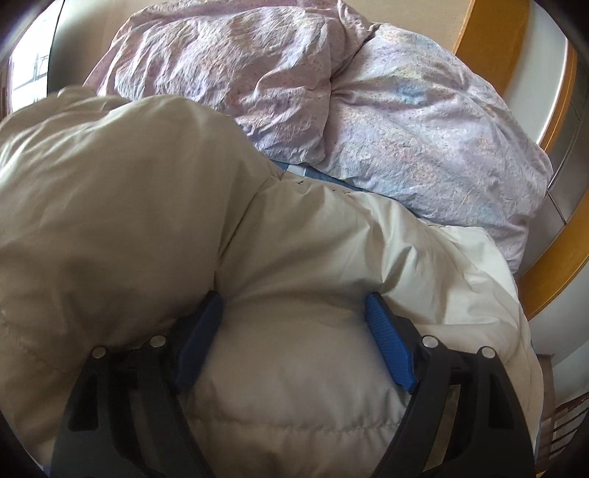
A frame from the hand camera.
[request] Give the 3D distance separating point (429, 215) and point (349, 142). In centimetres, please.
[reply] 18.4 centimetres
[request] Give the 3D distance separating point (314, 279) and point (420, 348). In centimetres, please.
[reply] 6.2 centimetres
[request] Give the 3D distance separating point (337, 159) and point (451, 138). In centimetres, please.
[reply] 20.3 centimetres
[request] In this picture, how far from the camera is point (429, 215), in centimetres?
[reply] 33.7 centimetres
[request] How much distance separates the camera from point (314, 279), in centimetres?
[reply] 11.3 centimetres
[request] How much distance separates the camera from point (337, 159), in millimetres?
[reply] 338 millimetres
